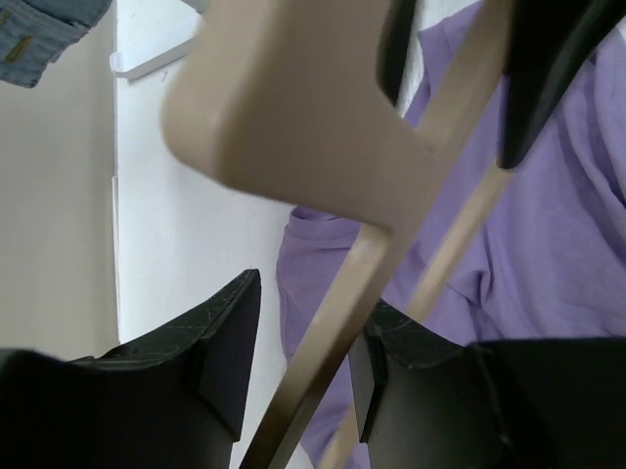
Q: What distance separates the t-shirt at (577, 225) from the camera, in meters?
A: approx. 0.262 m
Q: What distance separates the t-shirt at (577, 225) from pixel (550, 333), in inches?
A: approx. 3.1 in
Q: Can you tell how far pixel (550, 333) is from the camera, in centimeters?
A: approx. 26.3 cm
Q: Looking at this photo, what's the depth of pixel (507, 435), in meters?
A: approx. 0.030 m
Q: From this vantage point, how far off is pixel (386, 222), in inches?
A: approx. 2.8 in
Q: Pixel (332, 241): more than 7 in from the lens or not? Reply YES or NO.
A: YES
